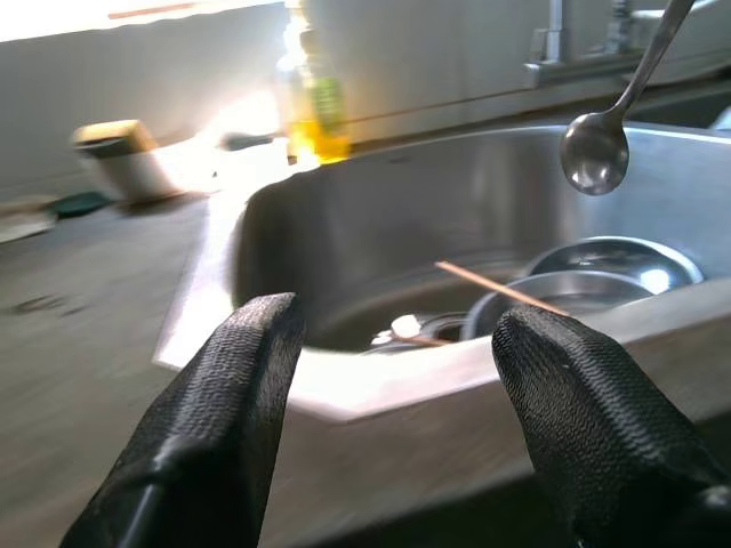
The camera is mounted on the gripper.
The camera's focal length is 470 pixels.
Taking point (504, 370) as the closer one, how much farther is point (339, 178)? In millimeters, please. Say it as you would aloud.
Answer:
Four hundred eighty-four millimetres
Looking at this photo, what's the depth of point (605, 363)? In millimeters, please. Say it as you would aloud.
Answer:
Seventy millimetres
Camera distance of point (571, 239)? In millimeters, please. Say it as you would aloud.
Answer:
Five hundred seventy millimetres
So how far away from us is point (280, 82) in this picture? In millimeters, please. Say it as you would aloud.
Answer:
Five hundred ninety-one millimetres
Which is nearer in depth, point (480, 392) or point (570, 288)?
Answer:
Point (480, 392)
